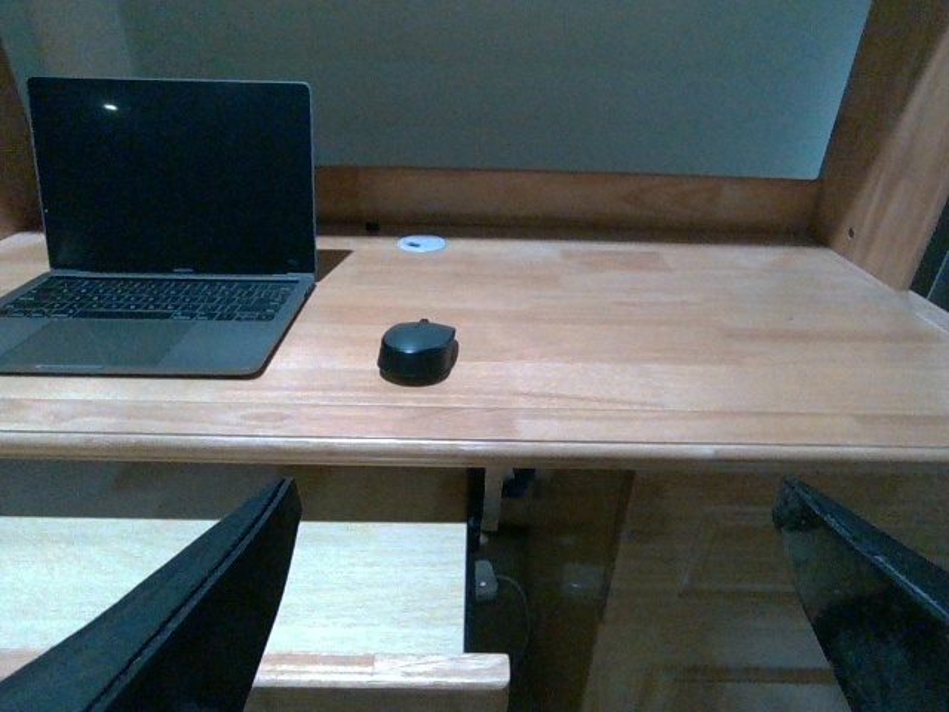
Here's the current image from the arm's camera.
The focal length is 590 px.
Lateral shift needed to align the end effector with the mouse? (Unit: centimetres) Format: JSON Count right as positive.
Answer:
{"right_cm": -5.1}
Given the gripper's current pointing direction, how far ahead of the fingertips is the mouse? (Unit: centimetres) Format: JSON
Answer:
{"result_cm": 31.6}
